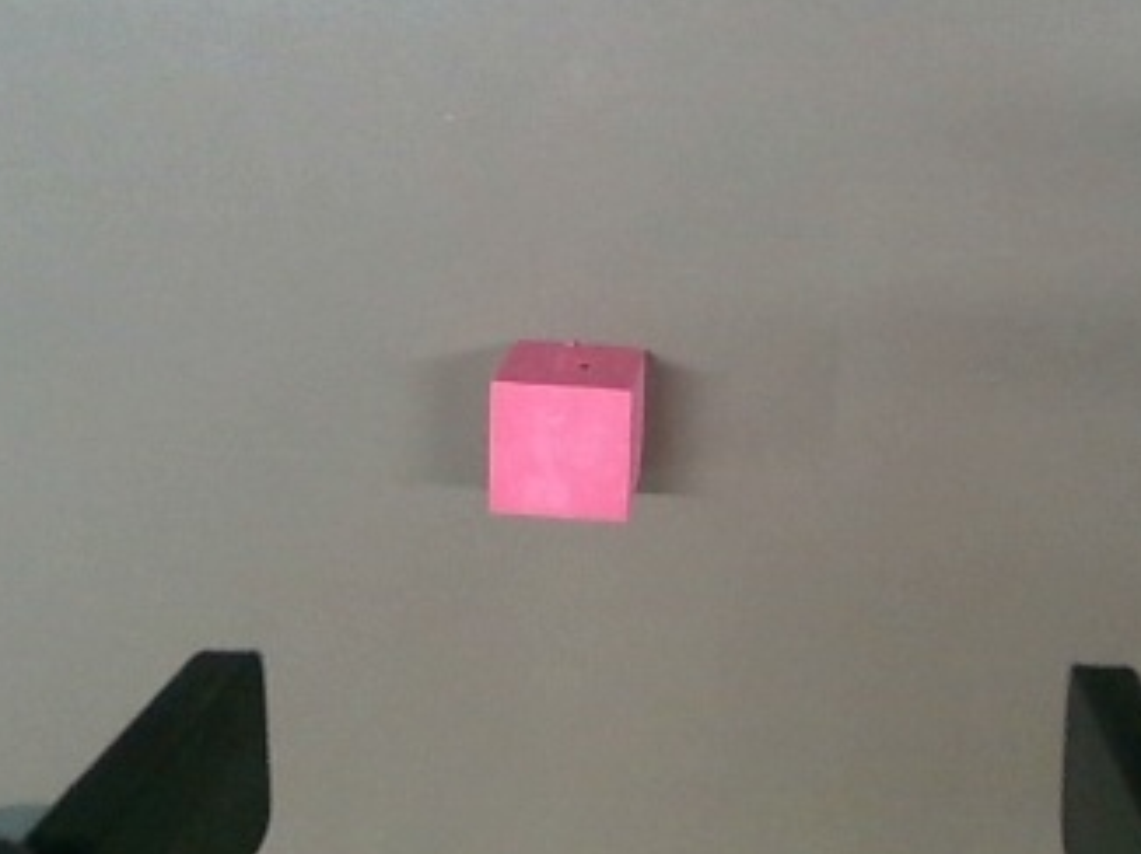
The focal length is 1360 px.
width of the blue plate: not in frame
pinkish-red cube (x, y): (568,432)
